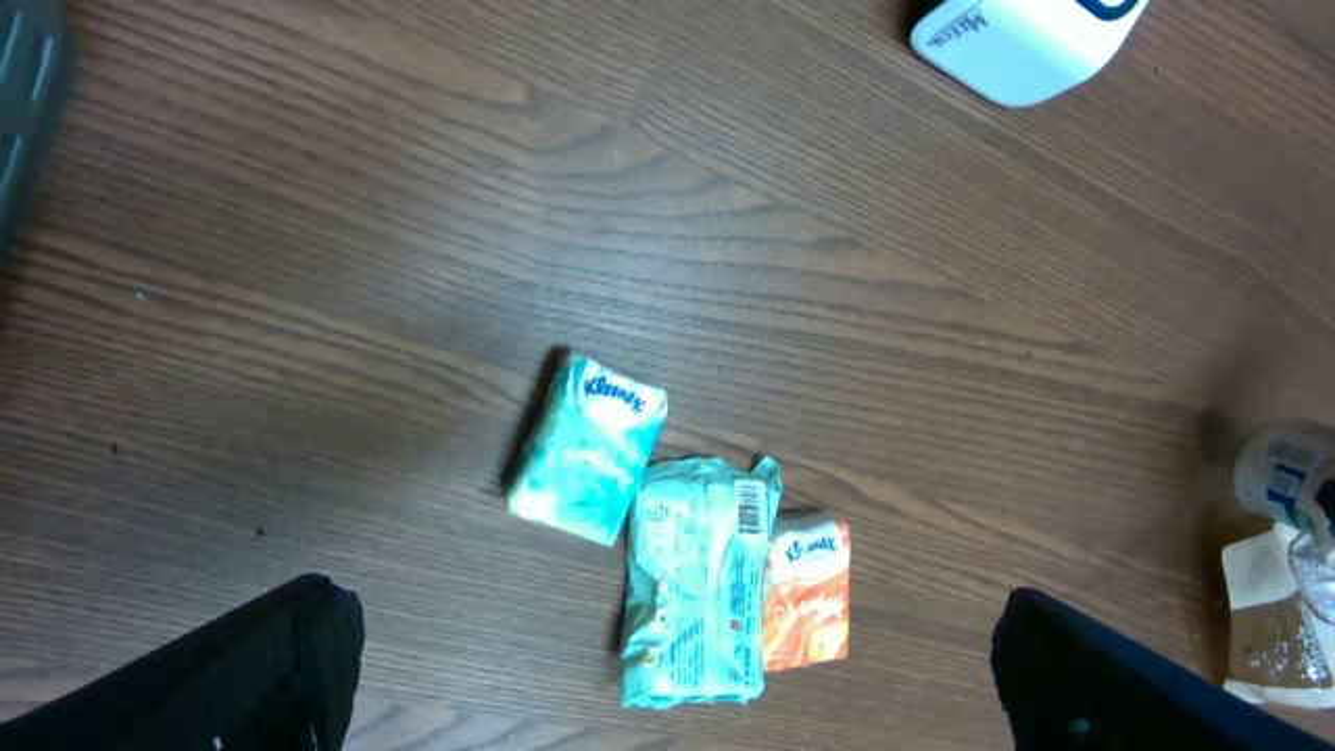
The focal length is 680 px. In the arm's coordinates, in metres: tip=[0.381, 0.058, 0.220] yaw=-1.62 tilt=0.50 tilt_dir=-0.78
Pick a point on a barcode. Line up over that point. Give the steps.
Barcode: at (747, 489)
Spot straight below the gripper: (496, 404)
Offset right in the image ≈ 0.116 m
Offset up in the image ≈ -0.043 m
Image right, in the arm's axes = (cos(yaw), sin(yaw)) = (cos(-1.62), sin(-1.62)) = (-0.049, -0.999)
Image up, in the arm's axes = (-sin(yaw), cos(yaw)) = (0.999, -0.049)
Move = offset right × image right + offset up × image up = 0.116 × (-0.049, -0.999) + (-0.043) × (0.999, -0.049) = (-0.049, -0.114) m
New position = tip + move = (0.381, 0.058) + (-0.049, -0.114) = (0.332, -0.056) m
Distance to move = √((-0.049)² + (-0.114)²) = 0.124 m
Lined up already (within 0.02 m)? 0.124 ≥ 0.02, so no
